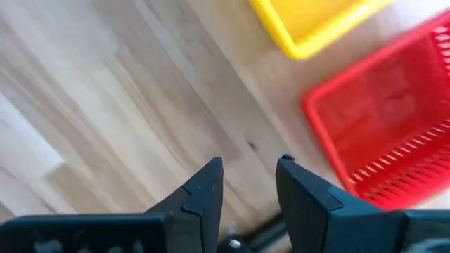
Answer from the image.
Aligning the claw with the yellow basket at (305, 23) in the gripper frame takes 7.2 cm right and 7.5 cm up.
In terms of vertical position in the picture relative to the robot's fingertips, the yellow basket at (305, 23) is further up.
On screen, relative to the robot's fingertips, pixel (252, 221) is lower.
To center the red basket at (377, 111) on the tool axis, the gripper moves 16.8 cm right and 2.2 cm down.
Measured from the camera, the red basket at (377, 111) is 27.4 cm away.
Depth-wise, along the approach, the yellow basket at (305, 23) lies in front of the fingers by 17.5 cm.
